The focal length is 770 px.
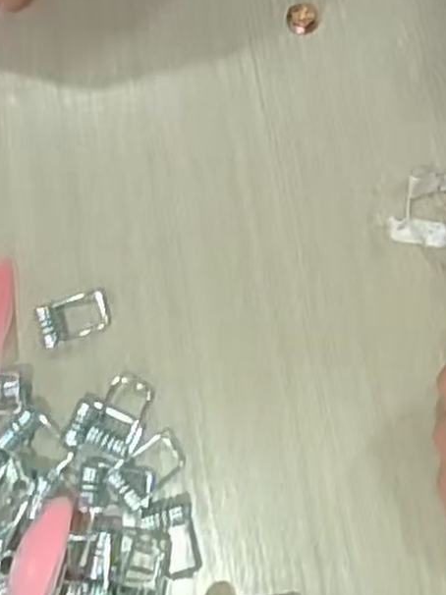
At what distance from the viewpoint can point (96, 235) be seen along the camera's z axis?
0.863 ft

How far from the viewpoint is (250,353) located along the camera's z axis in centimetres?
25.6

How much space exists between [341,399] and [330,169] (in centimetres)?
7.5

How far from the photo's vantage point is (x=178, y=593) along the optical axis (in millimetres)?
251

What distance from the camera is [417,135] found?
25.6 cm

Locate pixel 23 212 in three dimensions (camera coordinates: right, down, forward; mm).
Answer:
(-68, -30, 265)

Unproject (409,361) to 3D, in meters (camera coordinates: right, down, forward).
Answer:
(0.059, 0.020, 0.250)

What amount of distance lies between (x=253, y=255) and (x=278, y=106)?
0.052m

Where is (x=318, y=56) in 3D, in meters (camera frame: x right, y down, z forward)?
(0.033, -0.084, 0.261)

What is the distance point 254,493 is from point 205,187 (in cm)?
9.9

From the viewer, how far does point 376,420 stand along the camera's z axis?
0.249 meters

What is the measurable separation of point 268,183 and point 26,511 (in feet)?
0.422

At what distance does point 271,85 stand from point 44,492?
0.151 metres

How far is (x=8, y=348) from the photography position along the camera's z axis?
26.4cm

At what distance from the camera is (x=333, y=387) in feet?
0.827

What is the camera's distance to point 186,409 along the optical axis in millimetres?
258

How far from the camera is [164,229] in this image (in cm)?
26.1

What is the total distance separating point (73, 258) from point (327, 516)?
116 mm

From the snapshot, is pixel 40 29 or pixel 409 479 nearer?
pixel 409 479
